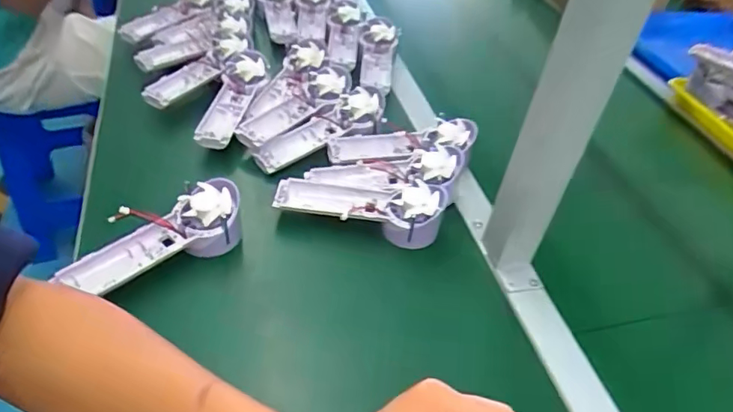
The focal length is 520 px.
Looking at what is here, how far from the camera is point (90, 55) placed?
101.0 centimetres

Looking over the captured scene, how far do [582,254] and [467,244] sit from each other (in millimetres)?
256

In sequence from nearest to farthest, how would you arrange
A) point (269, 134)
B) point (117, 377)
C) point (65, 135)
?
point (117, 377) → point (269, 134) → point (65, 135)

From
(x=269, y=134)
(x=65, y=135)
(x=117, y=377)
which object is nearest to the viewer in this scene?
(x=117, y=377)

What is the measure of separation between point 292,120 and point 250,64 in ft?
0.332

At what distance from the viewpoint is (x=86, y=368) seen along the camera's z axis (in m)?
0.317

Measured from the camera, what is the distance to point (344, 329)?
1.834 feet

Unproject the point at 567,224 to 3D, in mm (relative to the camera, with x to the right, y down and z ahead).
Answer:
(259, 24, 672)

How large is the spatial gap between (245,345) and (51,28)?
33.29 inches

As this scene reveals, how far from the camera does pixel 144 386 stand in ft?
1.028

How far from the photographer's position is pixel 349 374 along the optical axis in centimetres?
55.3

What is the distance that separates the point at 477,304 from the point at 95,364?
32.6 cm

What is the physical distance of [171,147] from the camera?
696 millimetres

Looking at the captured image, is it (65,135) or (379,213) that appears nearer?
(379,213)

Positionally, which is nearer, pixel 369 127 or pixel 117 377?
pixel 117 377

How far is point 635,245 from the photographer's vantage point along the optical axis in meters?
0.667

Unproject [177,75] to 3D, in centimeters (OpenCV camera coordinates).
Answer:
(-23.6, -16.3, 65.0)

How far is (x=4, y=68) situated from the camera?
0.925 metres

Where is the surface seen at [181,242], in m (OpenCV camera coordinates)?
(-0.172, 0.034, 0.486)

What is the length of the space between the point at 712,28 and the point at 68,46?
1340 millimetres

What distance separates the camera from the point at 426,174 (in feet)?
1.840

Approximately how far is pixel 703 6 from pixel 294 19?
3.150ft

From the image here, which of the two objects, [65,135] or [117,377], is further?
[65,135]
